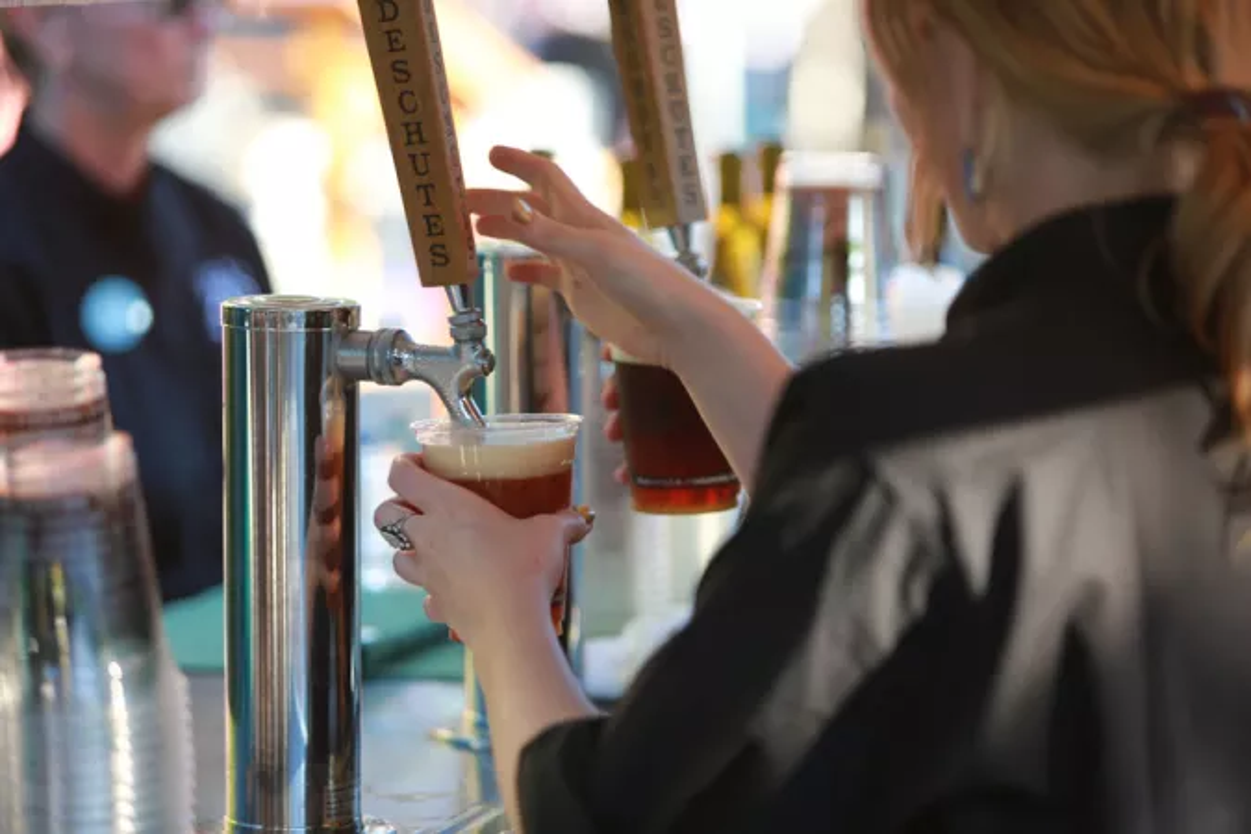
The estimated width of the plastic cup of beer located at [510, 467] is 0.11 meters.
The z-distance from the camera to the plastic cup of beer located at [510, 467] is 1.44 meters.
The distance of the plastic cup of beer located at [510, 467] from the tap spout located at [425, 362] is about 0.08 meters.
